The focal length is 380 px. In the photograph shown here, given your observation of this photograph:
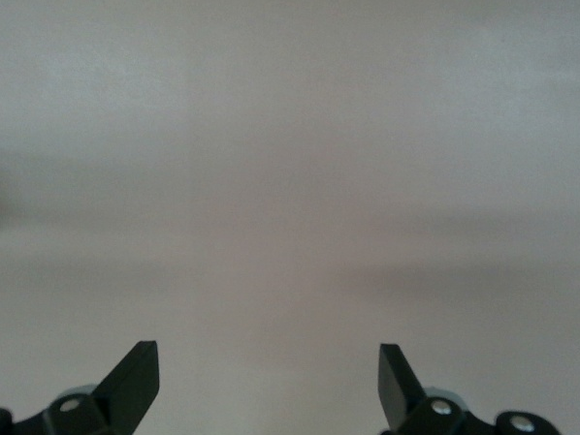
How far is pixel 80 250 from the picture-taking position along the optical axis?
1.680 feet

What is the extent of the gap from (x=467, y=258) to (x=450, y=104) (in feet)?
0.67

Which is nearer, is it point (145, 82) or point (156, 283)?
point (145, 82)

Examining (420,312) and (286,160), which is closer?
(286,160)

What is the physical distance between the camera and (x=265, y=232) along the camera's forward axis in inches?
19.62

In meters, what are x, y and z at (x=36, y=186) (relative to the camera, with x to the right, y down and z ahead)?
(-0.333, -0.041, 0.495)

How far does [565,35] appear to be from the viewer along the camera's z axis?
438 millimetres

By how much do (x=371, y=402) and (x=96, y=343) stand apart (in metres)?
0.41

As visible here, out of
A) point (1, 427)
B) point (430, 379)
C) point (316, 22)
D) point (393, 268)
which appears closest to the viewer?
point (1, 427)

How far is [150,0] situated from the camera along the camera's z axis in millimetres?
443

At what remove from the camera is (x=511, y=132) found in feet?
1.52

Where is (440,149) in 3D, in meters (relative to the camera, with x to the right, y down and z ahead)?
(0.191, -0.086, 0.470)

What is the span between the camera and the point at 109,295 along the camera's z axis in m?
0.53

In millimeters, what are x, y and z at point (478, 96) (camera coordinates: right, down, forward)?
(233, -150, 455)

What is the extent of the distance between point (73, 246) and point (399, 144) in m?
0.45

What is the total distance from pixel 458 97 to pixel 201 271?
0.40m

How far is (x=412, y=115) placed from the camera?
1.518 ft

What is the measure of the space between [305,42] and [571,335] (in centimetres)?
53.8

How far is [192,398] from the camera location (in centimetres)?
55.6

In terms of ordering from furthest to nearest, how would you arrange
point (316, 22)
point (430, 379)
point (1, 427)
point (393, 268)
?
1. point (430, 379)
2. point (393, 268)
3. point (316, 22)
4. point (1, 427)

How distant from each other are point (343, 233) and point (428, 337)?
0.638 ft

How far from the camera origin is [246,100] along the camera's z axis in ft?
1.52
